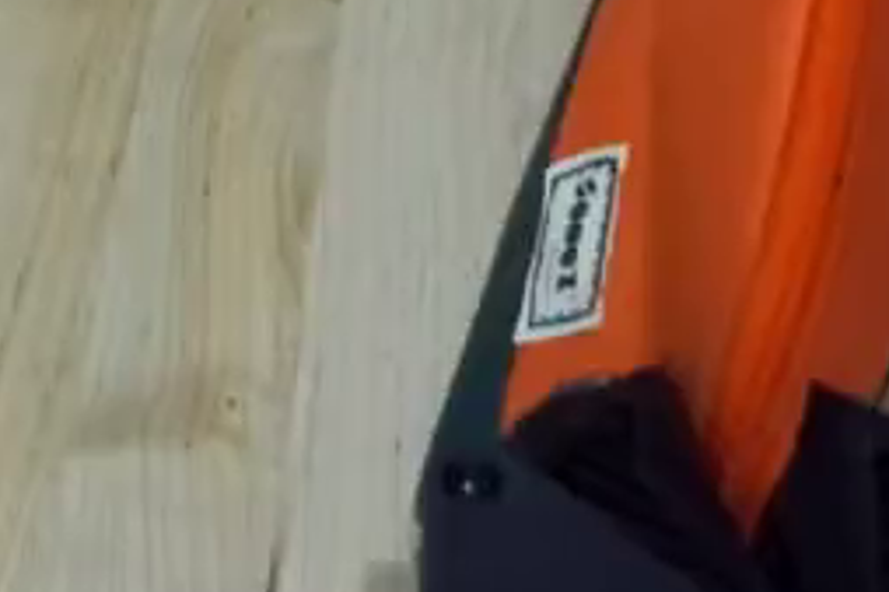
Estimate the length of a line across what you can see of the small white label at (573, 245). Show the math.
Actual span ≈ 3.1 cm
Edge pixels: (556, 334), (591, 152)
Span in the image = √((591 - 556)² + (334 - 152)²) = 185 px
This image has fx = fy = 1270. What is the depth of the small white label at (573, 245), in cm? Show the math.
Depth = focal length · actual span / span in the image = 1270 · 3.1 / 185 = 21.3 cm
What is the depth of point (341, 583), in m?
0.253
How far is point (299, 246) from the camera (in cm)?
28.5
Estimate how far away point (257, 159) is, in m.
0.294
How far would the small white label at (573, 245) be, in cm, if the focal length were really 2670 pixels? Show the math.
Depth = focal length · actual span / span in the image = 2670 · 3.1 / 185 = 44.7 cm
